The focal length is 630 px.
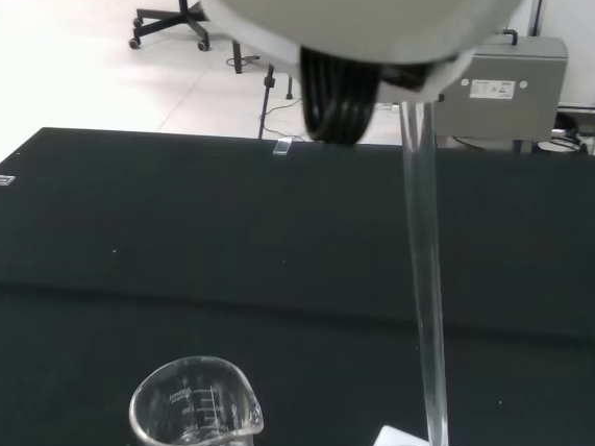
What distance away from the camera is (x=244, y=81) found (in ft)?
9.700

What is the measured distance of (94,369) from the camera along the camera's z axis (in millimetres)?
518

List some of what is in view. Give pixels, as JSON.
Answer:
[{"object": "rod", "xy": [425, 290]}, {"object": "beaker", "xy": [194, 419]}]

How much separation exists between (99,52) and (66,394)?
3.109 meters

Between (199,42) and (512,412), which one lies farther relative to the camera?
(199,42)

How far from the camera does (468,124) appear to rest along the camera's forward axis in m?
2.178

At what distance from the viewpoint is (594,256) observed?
0.624 metres

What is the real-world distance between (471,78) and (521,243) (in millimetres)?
1565

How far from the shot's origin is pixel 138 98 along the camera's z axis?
9.259 ft

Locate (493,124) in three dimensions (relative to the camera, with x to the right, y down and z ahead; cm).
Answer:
(66.2, -33.3, 215.5)

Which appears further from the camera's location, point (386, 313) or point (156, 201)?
point (156, 201)

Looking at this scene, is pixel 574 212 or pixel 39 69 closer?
pixel 574 212

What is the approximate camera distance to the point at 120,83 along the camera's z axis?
296.4cm

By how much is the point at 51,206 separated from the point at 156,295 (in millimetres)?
218

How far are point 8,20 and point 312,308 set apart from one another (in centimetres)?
386.2

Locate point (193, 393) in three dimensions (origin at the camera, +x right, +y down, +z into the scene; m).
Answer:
(-0.065, 0.106, 0.398)

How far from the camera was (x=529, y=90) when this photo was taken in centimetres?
206.2

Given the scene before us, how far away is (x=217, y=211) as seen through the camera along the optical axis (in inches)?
28.07
